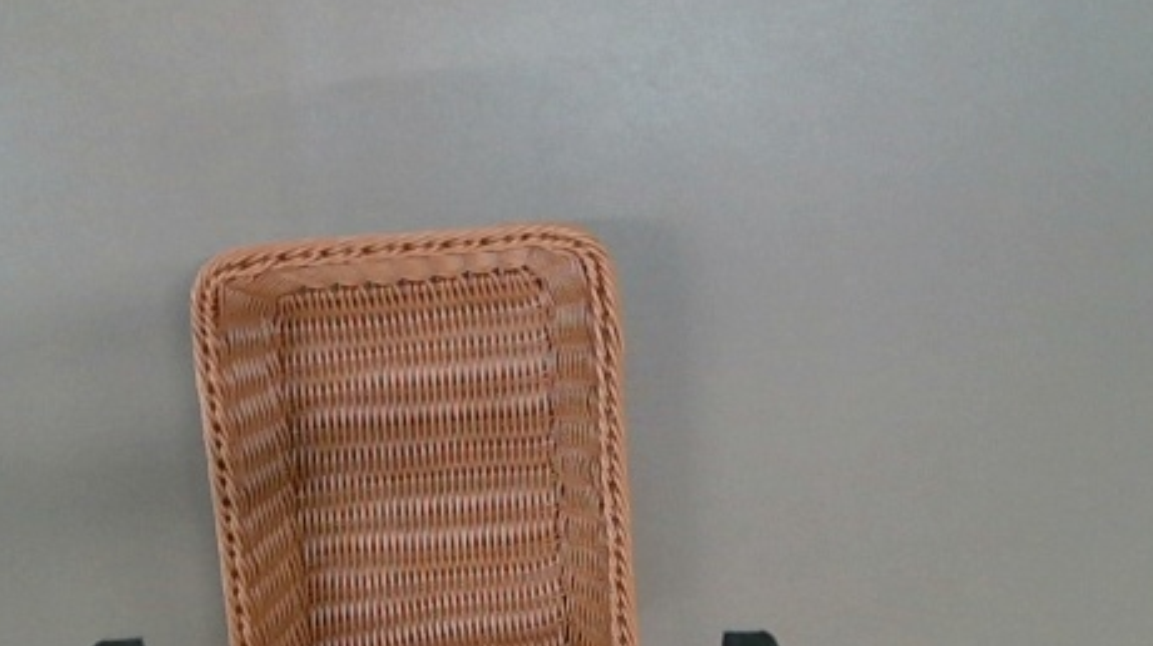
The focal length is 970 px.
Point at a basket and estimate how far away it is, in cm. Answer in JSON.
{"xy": [414, 409], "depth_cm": 62.1}
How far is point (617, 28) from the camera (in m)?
0.585
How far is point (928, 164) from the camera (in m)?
0.598
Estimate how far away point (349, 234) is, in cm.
60.5
